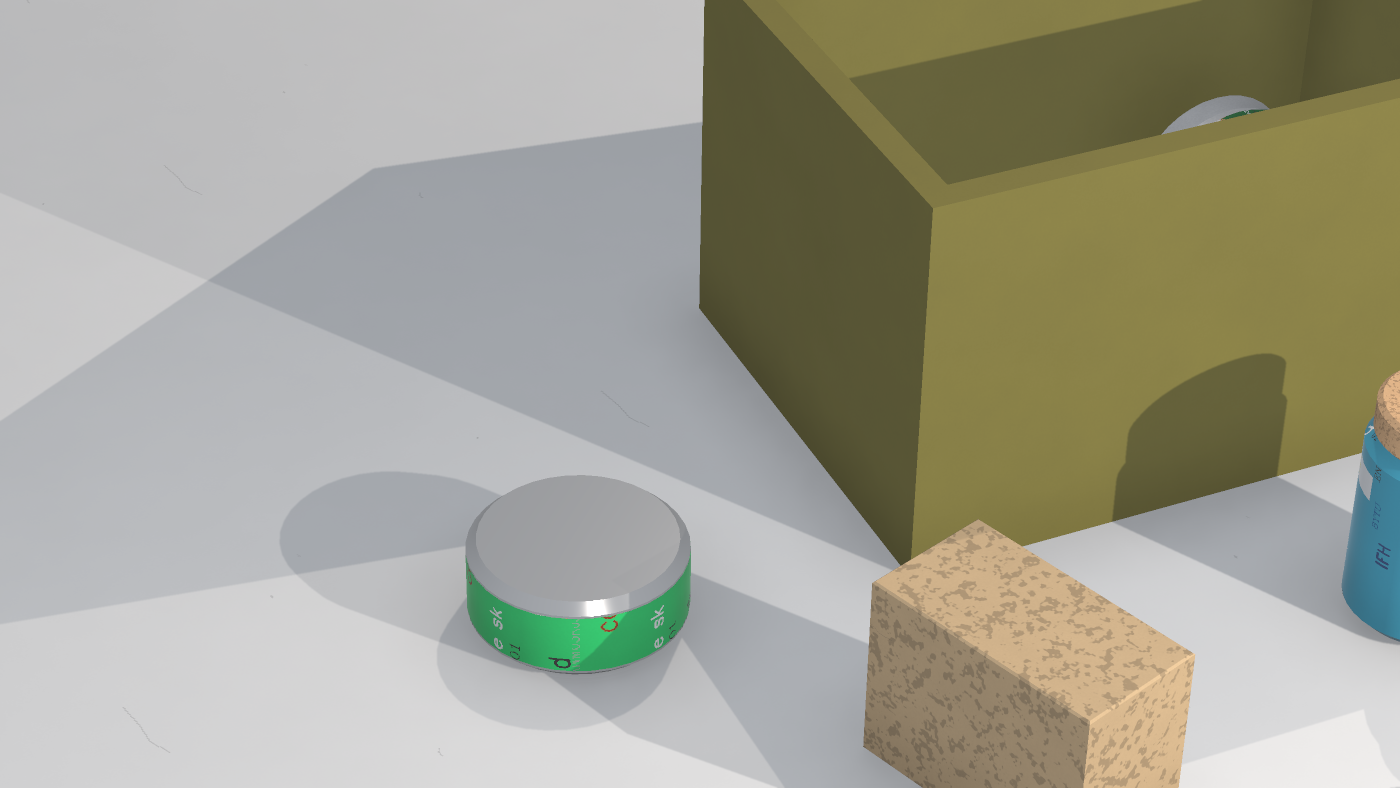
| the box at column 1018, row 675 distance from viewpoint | 4 feet |
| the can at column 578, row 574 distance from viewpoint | 4 feet |
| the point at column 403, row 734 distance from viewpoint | 4 feet |
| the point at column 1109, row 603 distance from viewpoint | 4 feet |
